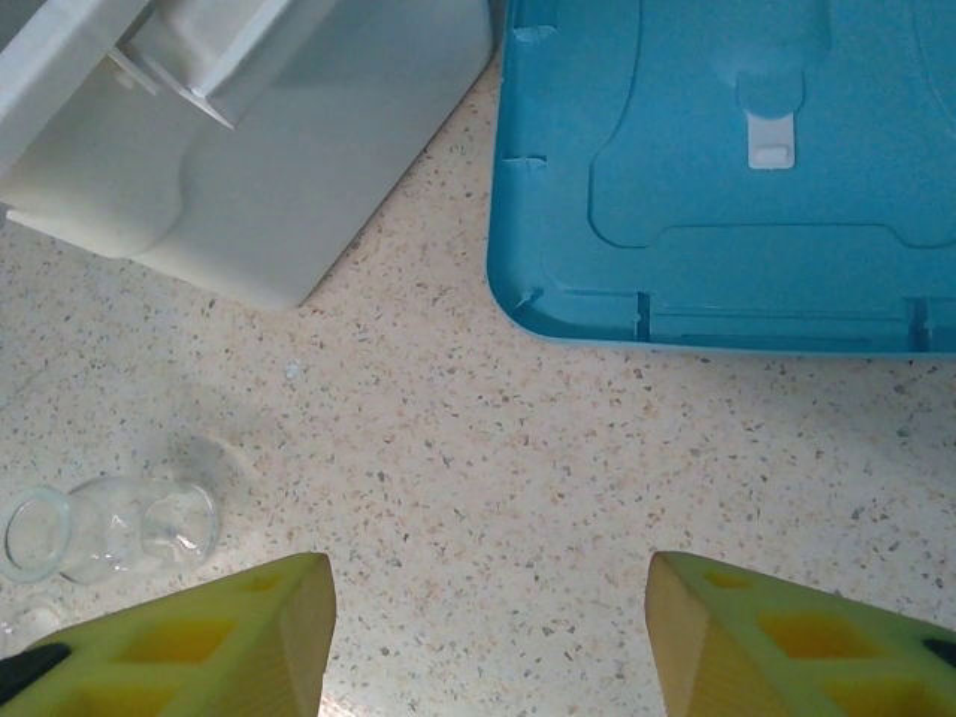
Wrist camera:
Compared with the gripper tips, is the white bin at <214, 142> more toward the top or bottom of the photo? top
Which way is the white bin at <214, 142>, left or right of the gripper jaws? left
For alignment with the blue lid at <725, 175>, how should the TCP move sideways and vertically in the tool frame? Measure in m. right 0.106 m, up 0.033 m
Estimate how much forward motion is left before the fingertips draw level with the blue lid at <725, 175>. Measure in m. 0.201 m
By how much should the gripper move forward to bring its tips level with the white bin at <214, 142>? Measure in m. 0.130 m
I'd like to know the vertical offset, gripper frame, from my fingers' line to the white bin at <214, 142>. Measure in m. up 0.054 m
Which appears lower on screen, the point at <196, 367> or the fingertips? the fingertips
